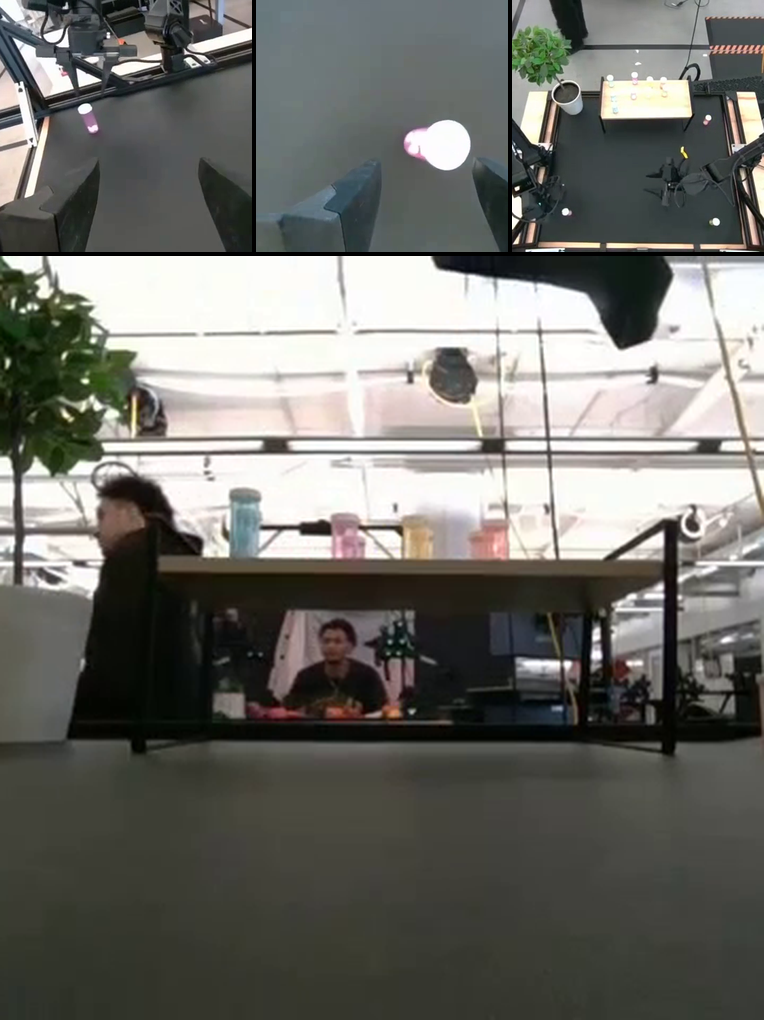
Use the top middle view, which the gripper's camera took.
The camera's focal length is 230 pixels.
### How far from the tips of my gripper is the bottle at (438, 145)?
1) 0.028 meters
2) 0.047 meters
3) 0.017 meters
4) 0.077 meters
3

